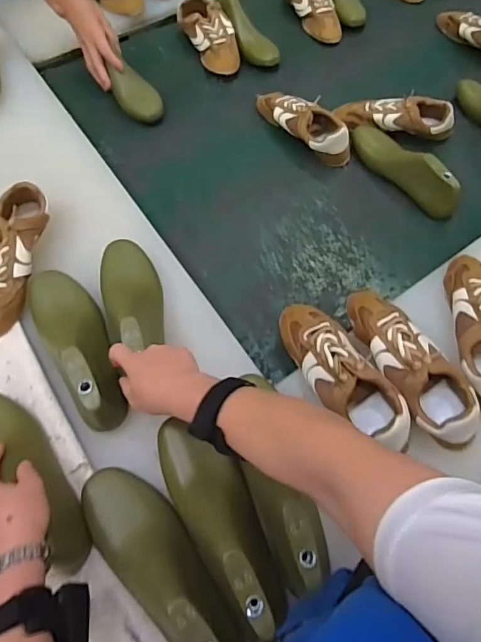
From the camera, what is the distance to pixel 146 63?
95.7 cm

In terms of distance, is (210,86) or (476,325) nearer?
(476,325)

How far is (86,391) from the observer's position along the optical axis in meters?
0.55

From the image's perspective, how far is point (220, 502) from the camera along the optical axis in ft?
1.71

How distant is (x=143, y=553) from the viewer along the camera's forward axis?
51.0cm

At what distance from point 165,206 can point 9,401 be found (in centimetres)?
36.5

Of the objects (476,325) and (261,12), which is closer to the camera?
(476,325)

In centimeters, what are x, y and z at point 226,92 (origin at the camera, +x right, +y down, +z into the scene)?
(-2.8, -48.4, 92.9)

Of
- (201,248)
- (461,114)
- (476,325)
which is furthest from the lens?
(461,114)

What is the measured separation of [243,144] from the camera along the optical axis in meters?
0.88

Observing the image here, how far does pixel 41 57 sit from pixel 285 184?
0.59 m

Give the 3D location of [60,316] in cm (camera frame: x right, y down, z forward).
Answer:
(-23.6, -1.1, 63.6)

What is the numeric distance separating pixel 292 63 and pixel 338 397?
76.3 cm

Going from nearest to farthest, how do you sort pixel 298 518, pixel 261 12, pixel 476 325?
pixel 298 518
pixel 476 325
pixel 261 12

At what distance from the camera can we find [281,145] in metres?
0.87

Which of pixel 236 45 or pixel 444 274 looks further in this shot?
pixel 236 45

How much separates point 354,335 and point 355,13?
2.736ft

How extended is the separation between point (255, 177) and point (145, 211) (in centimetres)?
21.0

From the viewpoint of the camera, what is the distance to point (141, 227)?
0.74 metres

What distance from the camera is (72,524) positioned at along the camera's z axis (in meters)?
0.56

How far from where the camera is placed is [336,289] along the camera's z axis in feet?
2.43

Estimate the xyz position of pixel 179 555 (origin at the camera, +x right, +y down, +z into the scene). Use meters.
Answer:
(-0.060, 0.234, 0.521)

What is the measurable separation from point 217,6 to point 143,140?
35.7cm
